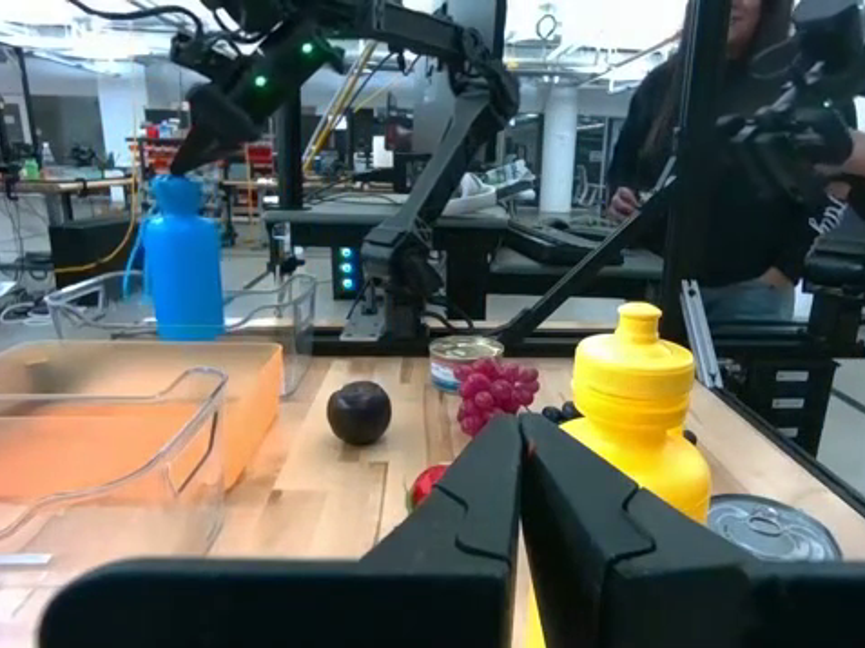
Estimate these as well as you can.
<question>how far the dark fruit near (358, 402) from gripper fingers
Reply in plain English.</question>
<answer>Around 42.9 centimetres to the dark fruit near (358, 402).</answer>
<question>fingertips to the can near (764, 525), forward component along the gripper's axis only? Reply in plain English.</question>
<answer>21.7 centimetres or so.</answer>
<question>Up or down in the image to point at the can near (764, 525)? Reply in plain English.</question>
<answer>It has to go down to point at the can near (764, 525).</answer>
<question>What lateral offset separates the can near (764, 525) from the gripper's fingertips? Reply in plain English.</question>
<answer>About 18.3 centimetres to the right, I think.</answer>
